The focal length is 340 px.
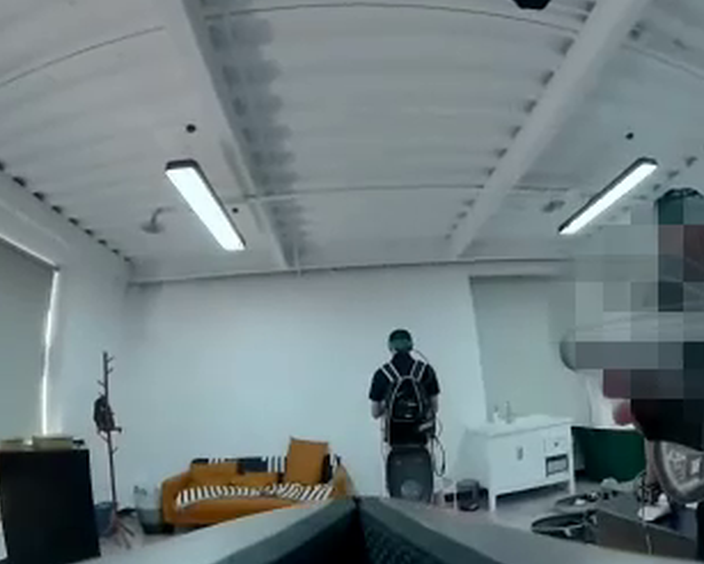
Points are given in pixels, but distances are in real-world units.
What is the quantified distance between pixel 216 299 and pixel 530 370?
366.1cm

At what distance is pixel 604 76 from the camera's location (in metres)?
1.651

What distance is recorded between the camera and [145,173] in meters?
2.265

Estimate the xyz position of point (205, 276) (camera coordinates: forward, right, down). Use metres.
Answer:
(3.632, -1.604, -0.090)

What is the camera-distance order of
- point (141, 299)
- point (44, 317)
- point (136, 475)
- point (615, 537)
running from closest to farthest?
point (615, 537) < point (44, 317) < point (136, 475) < point (141, 299)

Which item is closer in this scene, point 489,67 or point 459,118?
point 489,67

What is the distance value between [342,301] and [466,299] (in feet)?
4.613

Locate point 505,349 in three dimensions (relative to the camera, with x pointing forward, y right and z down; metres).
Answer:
(3.699, 1.764, 0.742)

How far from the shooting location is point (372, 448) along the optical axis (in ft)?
10.496

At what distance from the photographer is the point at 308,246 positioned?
362.4cm

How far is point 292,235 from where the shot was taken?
132.95 inches

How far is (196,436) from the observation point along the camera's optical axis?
314.6cm

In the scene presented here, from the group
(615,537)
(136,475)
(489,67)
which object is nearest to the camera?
(615,537)

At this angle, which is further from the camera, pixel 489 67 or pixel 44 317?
pixel 44 317

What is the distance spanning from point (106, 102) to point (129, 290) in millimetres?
2610

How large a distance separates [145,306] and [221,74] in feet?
9.622

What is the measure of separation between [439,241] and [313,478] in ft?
9.246

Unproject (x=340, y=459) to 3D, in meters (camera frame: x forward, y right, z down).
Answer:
(3.150, -0.116, 1.773)

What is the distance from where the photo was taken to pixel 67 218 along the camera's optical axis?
8.479 feet

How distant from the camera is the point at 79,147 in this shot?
1.890 meters

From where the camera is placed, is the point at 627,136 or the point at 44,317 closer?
the point at 627,136

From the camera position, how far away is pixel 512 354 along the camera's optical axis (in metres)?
3.687

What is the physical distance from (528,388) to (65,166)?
188.46 inches
